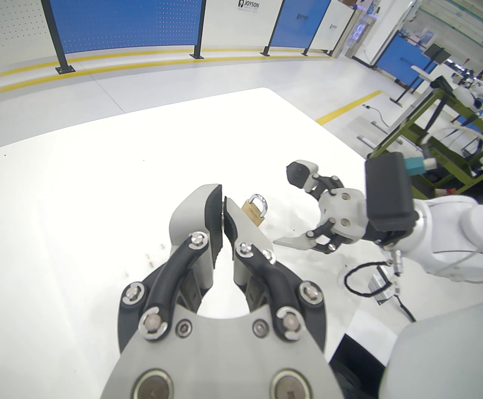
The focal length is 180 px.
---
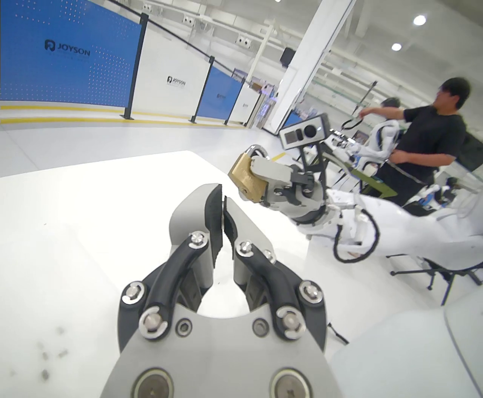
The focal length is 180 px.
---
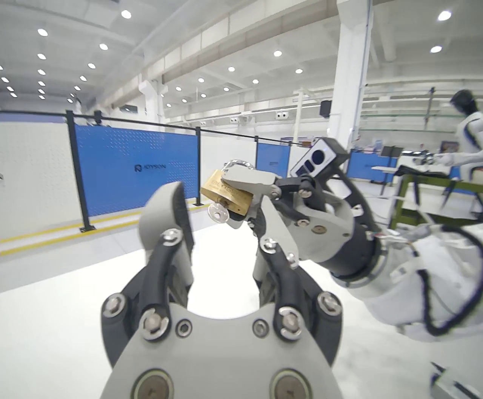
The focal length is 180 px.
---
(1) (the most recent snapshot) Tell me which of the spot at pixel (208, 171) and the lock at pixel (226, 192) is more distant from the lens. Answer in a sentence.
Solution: Depth comparison of the spot at pixel (208, 171) and the lock at pixel (226, 192): the farther is the spot at pixel (208, 171).
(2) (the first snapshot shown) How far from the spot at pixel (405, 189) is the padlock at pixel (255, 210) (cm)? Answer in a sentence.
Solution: The spot at pixel (405, 189) lies at a distance from the padlock at pixel (255, 210) of about 18.9 cm.
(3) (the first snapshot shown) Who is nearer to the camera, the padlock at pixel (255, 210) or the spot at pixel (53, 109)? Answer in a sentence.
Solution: Looking at the padlock at pixel (255, 210) and the spot at pixel (53, 109), the camera sits closer to the padlock at pixel (255, 210).
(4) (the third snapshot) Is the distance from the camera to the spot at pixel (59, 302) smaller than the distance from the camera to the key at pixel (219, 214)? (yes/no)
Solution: No
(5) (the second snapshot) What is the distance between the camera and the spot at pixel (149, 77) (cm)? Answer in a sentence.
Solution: The scene depth at the spot at pixel (149, 77) is 229.1 cm.
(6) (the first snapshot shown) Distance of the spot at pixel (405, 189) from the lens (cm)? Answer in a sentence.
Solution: The estimated depth of the spot at pixel (405, 189) from the camera is 14.3 cm.
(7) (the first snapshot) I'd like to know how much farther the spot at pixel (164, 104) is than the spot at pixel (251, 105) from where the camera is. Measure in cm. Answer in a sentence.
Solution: The range offset of the spot at pixel (164, 104) beyond the spot at pixel (251, 105) is 90.6 cm.
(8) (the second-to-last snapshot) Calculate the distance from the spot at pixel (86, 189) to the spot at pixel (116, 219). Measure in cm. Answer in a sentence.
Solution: The estimated distance from the spot at pixel (116, 219) to the spot at pixel (86, 189) is 10.6 cm.
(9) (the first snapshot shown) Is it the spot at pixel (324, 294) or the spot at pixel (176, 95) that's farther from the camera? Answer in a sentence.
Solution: Comparing the spot at pixel (176, 95) and the spot at pixel (324, 294), the more distant object is the spot at pixel (176, 95).
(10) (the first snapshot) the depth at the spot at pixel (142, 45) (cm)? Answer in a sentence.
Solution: The scene depth at the spot at pixel (142, 45) is 171.2 cm.
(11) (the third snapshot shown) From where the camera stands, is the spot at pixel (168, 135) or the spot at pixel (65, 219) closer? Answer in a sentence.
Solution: Checking the spot at pixel (168, 135) against the spot at pixel (65, 219), the one with less depth is the spot at pixel (65, 219).
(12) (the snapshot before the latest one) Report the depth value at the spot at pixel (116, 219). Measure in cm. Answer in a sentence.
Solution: Relative to the camera, the spot at pixel (116, 219) sits at a depth of 35.3 cm.
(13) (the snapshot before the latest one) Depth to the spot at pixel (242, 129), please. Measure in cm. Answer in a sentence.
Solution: The spot at pixel (242, 129) lies at roughly 478.3 cm from the camera.
